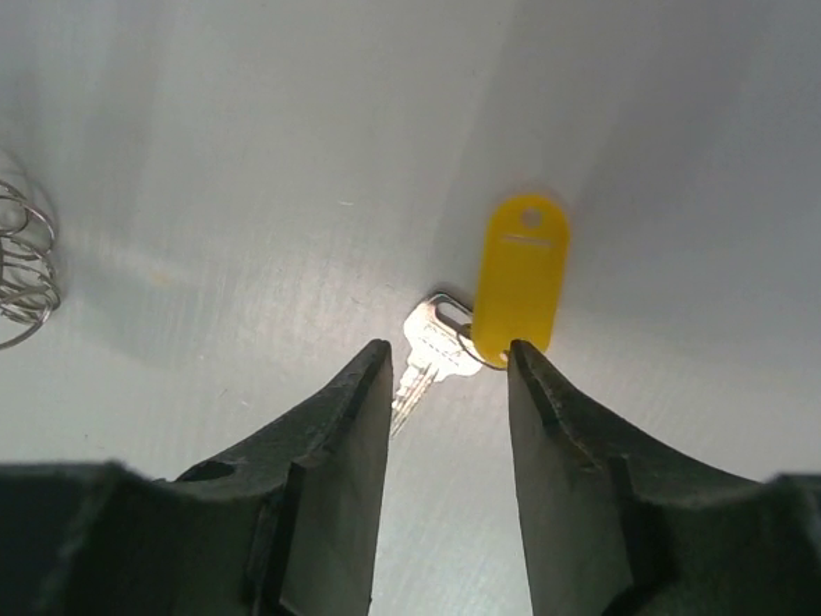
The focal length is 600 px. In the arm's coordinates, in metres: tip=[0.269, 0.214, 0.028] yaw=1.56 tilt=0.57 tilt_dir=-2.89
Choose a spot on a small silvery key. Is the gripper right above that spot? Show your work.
Small silvery key: pixel (434, 344)
Going straight down, the gripper lands at: (461, 316)
Error right in the picture: about -0.008 m
Error up in the picture: about -0.010 m
Picture right, in the arm's axes = (cos(yaw), sin(yaw)) = (cos(1.56), sin(1.56)) = (0.011, 1.000)
Picture up, in the arm's axes = (-sin(yaw), cos(yaw)) = (-1.000, 0.011)
Move = error right * picture right + error up * picture up = -0.008 * (0.011, 1.000) + (-0.010) * (-1.000, 0.011) = (0.010, -0.008) m
New position = tip + move = (0.269, 0.214) + (0.010, -0.008) = (0.279, 0.206) m
Length of the move = sqrt(0.010^2 + (-0.008)^2) = 0.013 m
Lined up (within 0.02 m)? 0.013 < 0.02, so yes
